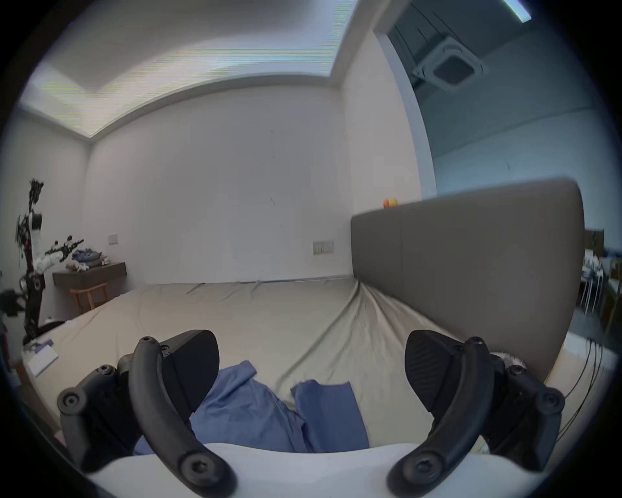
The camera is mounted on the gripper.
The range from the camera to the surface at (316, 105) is 141.2 centimetres.
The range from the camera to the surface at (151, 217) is 125.8 centimetres.
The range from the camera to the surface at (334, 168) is 149.5 centimetres.
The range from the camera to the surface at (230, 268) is 142.9 centimetres.
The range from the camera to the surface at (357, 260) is 142.7 centimetres.
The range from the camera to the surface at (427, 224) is 63.2 centimetres.
